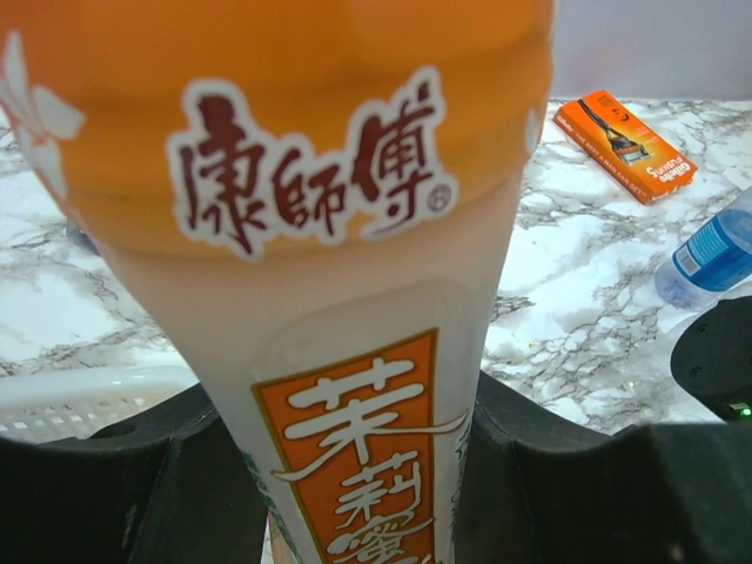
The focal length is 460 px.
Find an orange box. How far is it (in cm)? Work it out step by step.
Location: (651, 169)
Endpoints: (574, 101), (675, 190)
Span in the image = √((675 − 574)² + (190 − 101)²) = 135 px
Real span ≈ 18.3 cm
Distance from the camera = focal length × real span / span in the image = 460 × 18.3 / 135 = 62.4 cm
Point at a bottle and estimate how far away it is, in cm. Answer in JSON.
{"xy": [711, 263], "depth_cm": 45.2}
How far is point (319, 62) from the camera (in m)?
0.042
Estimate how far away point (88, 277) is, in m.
0.423
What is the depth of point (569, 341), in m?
0.471
